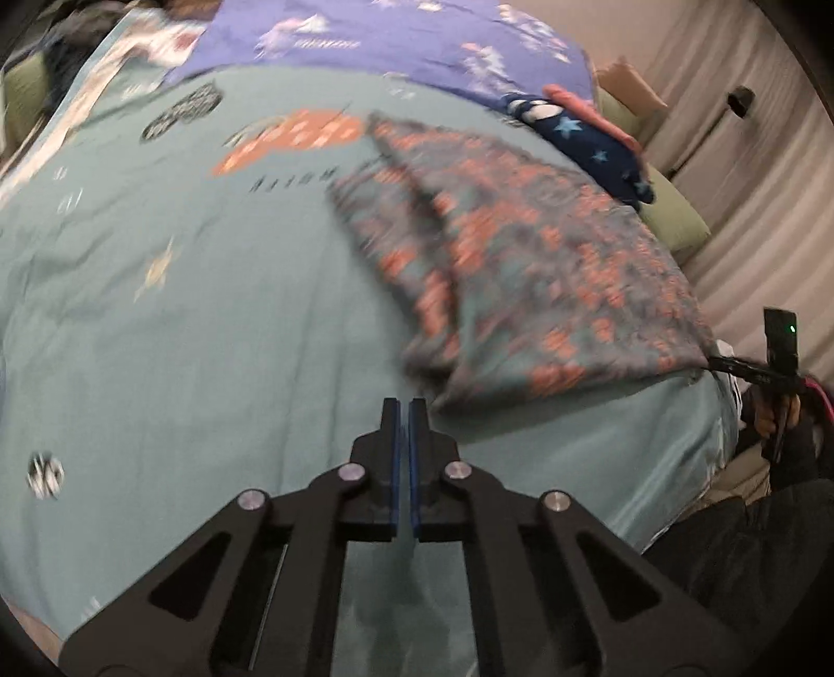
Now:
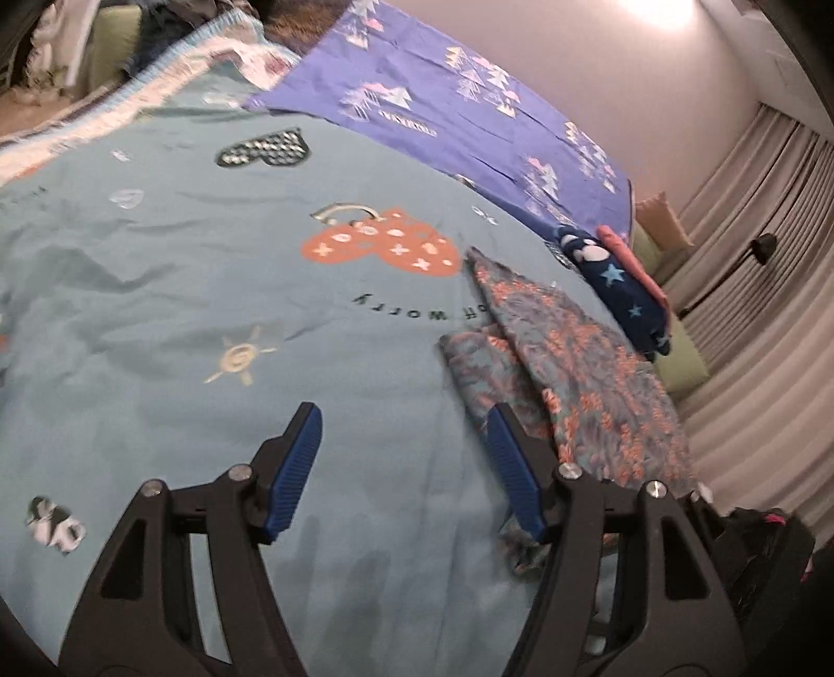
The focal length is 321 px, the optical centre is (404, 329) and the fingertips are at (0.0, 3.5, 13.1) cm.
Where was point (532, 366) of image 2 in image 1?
[424, 182]
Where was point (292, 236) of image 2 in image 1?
[204, 166]
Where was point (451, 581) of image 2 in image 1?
[334, 421]
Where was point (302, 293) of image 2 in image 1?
[209, 203]
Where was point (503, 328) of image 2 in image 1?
[397, 162]
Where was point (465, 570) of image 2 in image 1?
[354, 409]
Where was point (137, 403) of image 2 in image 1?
[89, 343]
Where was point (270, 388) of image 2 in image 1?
[179, 281]
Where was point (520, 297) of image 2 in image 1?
[433, 142]
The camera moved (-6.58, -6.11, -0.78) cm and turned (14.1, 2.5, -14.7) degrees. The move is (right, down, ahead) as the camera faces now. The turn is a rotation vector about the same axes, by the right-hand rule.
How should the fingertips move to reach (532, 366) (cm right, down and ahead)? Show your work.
Same point in image 1: (424, 182)
Lens distortion: small
With the camera's turn undone = (424, 182) rotated by (-14.1, -2.5, 14.7) degrees = (433, 276)
Disparity in x = 433 - 532 = -99 px
Pixels from centre = 433 - 404 = 29 px
Depth = (focal length * move right - pixels from centre * move ahead) / disparity = (321 * (-6.58) - 29 * (-0.78)) / (-99) = (-2112.18 - (-22.62)) / (-99) = -2089.56 / (-99) = 21.1 cm
Right of the camera: about 9.0 cm
Down from the camera: about 2.6 cm
Offset = (right, down, depth) - fingertips = (9.0, 2.6, 21.1) - (0.0, 3.5, 13.1) = (9.0, -0.9, 8.0) cm
Would the fingertips close on that exact spot? no
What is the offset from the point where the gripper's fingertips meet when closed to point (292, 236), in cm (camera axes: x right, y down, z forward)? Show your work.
Same point in image 1: (204, 166)
Lens distortion: too large to triangulate
Depth by eye: about 29.1 cm
Right of the camera: about -10.9 cm
Down from the camera: about -9.1 cm
Offset = (right, down, depth) - fingertips = (-10.9, -9.1, 29.1) - (0.0, 3.5, 13.1) = (-10.9, -12.6, 16.0) cm
Would the fingertips close on that exact spot? no
